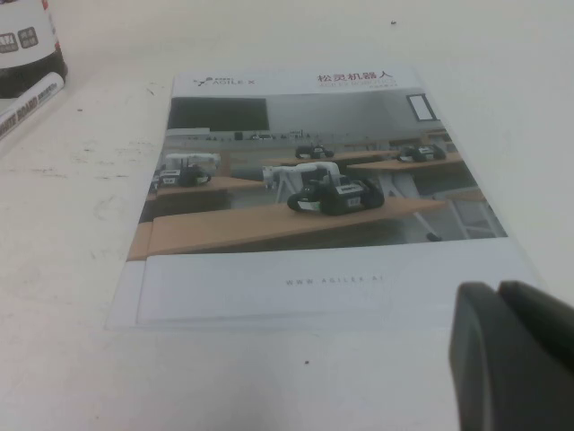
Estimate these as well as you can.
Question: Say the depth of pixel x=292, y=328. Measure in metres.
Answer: About 0.275 metres

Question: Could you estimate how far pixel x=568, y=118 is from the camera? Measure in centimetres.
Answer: About 41.9 centimetres

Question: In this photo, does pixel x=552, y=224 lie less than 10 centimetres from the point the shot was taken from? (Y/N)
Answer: N

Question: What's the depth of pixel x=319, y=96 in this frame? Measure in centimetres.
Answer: About 45.6 centimetres

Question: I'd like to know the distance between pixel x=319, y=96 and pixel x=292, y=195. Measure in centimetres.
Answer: About 13.6 centimetres

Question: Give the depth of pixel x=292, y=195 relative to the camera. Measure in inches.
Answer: About 14.0 inches

